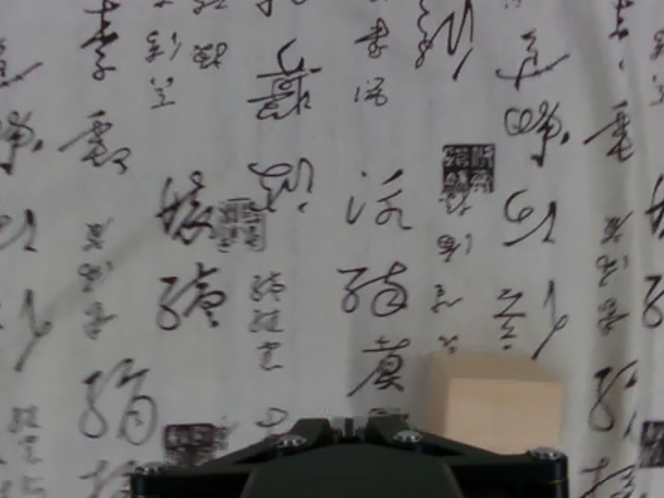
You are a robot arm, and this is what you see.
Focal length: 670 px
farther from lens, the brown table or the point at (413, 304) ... not visible
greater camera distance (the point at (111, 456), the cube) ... point at (111, 456)
